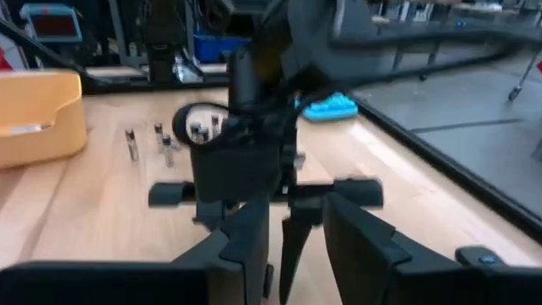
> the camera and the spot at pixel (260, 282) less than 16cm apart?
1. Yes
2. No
1.
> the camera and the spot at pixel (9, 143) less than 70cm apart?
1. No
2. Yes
2.
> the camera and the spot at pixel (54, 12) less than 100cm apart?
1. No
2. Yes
1.
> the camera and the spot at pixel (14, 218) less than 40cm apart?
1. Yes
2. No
1.
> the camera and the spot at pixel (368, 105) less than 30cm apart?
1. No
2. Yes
1.
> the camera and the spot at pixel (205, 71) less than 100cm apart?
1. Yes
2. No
1.
